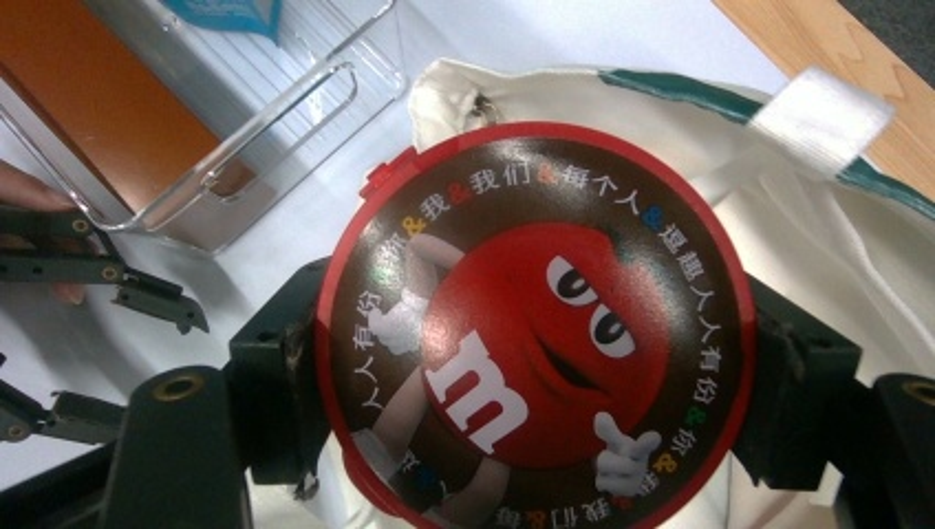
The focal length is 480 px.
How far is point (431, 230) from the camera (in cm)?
7.3
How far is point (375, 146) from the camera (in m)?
0.272
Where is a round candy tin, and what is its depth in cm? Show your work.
Position in the image: (534, 318)
Edge pixels: (316, 326), (753, 326)
Span in the image = 753 - 316 = 437 px
Actual span: about 6.8 cm
Depth = focal length * actual span / span in the image = 480 * 6.8 / 437 = 7.5 cm
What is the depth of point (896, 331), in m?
0.172
